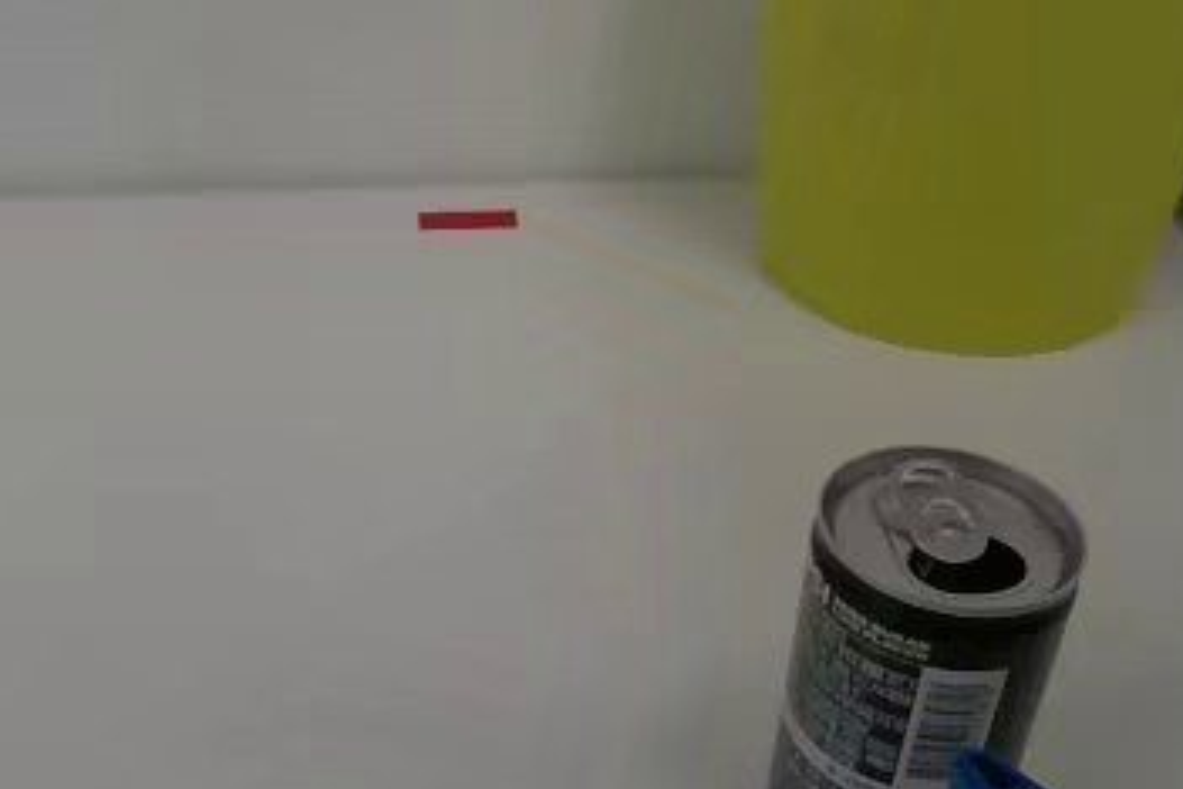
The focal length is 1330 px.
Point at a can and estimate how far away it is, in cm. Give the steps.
Location: (925, 608)
Opposite edges: (791, 660), (1033, 720)
Size in the image = √((1033 - 791)² + (720 - 660)²) = 249 px
Actual size ≈ 4.9 cm
Distance = focal length × actual size / size in the image = 1330 × 4.9 / 249 = 26.2 cm
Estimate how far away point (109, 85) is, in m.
0.620
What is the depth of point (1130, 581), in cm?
40.1
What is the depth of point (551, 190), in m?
0.642
